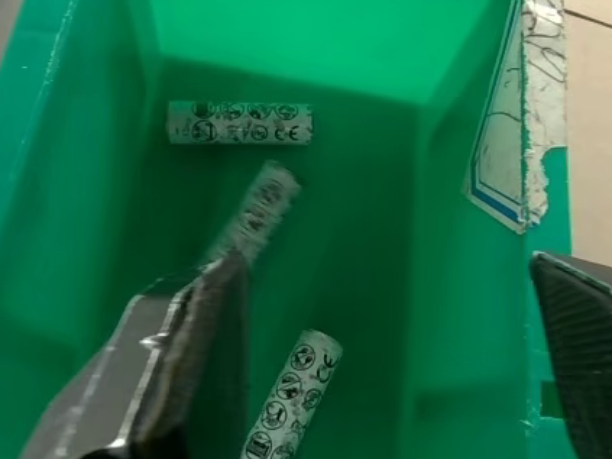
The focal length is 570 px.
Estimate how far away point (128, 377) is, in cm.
6.2
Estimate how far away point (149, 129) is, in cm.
20.0
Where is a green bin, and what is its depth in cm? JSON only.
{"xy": [191, 20], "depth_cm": 19.6}
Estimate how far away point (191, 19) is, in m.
0.20
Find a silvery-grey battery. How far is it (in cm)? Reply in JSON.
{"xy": [275, 438], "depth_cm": 16.4}
